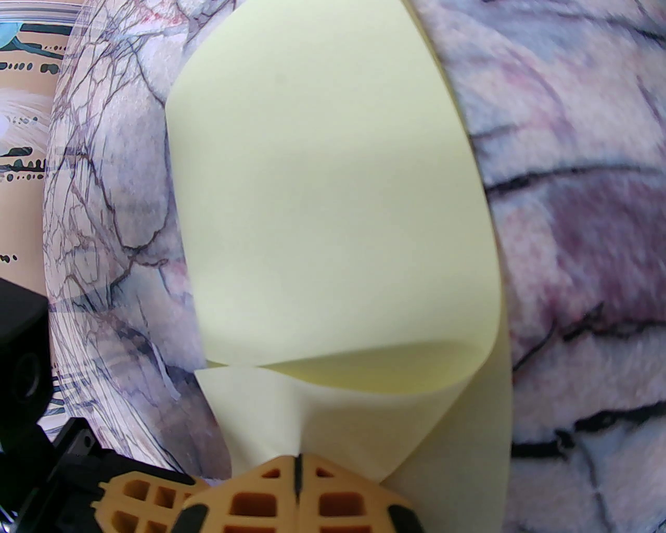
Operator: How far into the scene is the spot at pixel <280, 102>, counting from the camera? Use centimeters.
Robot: The depth is 8.4 cm.
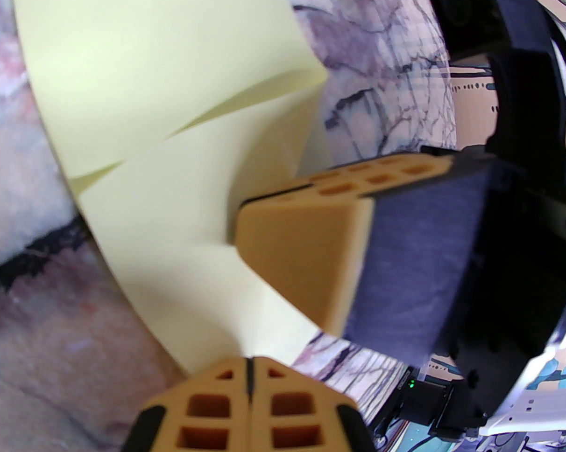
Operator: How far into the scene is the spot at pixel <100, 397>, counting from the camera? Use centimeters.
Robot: The depth is 6.2 cm.
